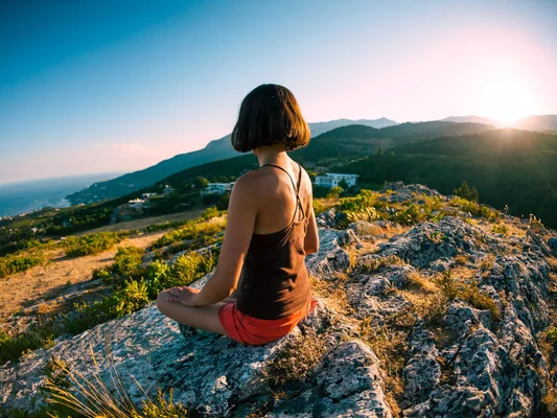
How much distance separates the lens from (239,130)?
2284 mm

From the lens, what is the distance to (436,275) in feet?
15.0

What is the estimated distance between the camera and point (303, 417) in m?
2.29

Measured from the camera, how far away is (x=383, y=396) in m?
2.36

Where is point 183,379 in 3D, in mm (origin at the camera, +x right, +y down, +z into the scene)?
(-885, 1594, 2750)

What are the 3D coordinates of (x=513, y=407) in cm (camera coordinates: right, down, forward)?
(206, 174, 249)

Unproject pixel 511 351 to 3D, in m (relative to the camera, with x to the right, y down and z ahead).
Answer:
(2.36, 1.45, 2.88)

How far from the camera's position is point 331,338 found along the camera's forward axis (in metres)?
3.06

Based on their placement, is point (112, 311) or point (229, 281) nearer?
point (229, 281)

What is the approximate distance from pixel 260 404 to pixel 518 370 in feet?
8.26

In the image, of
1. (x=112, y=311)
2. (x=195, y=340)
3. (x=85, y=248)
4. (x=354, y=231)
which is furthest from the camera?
(x=85, y=248)

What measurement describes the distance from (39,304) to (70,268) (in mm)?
3759

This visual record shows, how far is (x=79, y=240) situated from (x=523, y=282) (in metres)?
18.7

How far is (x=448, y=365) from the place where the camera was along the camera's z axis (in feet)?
8.94

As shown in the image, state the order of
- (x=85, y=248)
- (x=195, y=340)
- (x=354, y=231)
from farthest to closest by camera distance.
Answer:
(x=85, y=248), (x=354, y=231), (x=195, y=340)

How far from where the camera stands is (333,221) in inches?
358

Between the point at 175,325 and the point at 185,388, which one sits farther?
the point at 175,325

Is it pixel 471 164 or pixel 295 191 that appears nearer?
pixel 295 191

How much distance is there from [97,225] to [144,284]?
125 ft

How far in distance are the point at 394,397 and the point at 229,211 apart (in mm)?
2179

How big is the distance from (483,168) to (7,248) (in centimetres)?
8247

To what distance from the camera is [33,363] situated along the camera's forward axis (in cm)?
407

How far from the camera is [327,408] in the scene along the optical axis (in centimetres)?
234
